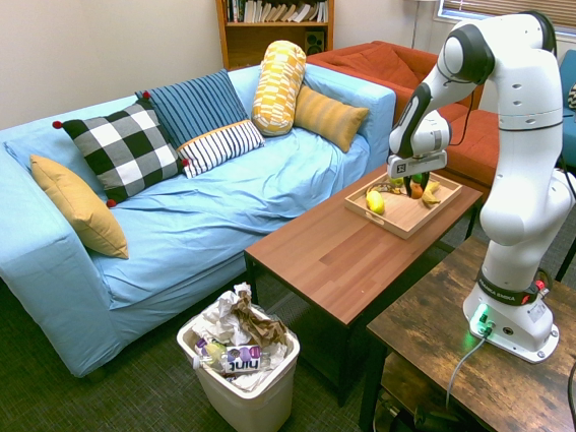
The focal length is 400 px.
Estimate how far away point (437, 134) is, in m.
1.129
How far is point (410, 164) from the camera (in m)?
1.308
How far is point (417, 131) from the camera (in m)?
1.073
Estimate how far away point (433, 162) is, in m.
1.323
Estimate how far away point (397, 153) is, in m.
1.146
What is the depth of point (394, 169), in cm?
130.0
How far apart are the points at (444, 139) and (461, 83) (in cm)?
22.9
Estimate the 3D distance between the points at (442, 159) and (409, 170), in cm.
11.4
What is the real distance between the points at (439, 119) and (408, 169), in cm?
21.6
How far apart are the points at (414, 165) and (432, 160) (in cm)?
6.0
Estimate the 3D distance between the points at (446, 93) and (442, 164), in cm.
41.0
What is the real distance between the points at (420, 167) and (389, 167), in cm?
10.4
